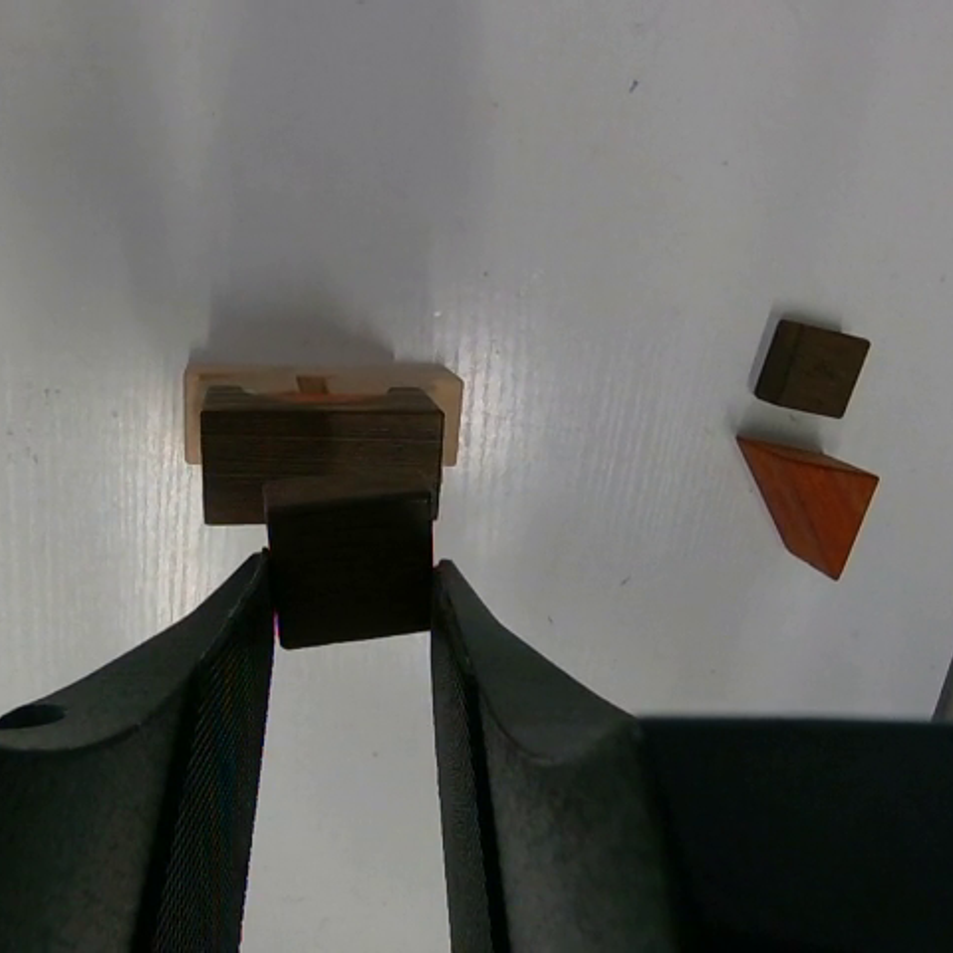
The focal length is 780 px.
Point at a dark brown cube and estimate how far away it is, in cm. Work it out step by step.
Position in the image: (813, 366)
Opposite edges: (767, 354), (853, 383)
Apparent size = √((853 − 767)² + (383 − 354)²) = 91 px
Real size ≈ 3.2 cm
Distance from the camera = focal length × real size ÷ apparent size = 780 × 3.2 ÷ 91 = 27.4 cm
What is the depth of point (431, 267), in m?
0.253
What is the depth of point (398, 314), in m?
0.257
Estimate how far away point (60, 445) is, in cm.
25.3
